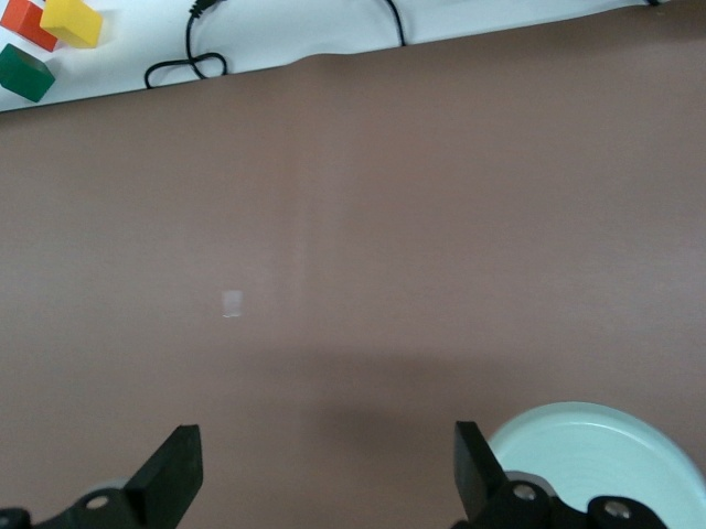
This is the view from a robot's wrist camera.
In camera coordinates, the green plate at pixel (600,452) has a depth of 33.0 cm.
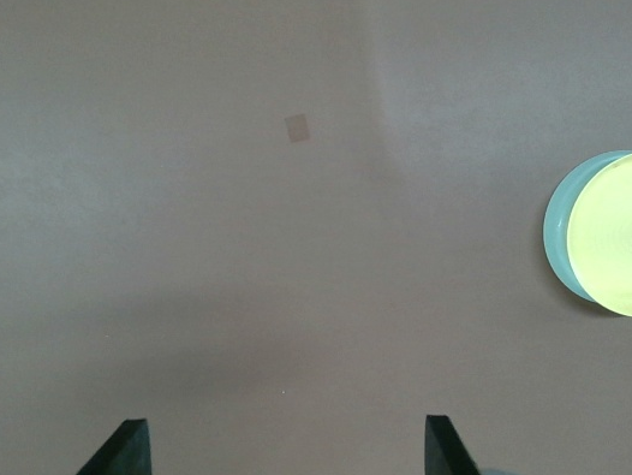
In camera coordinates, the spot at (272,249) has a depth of 55.5 cm.
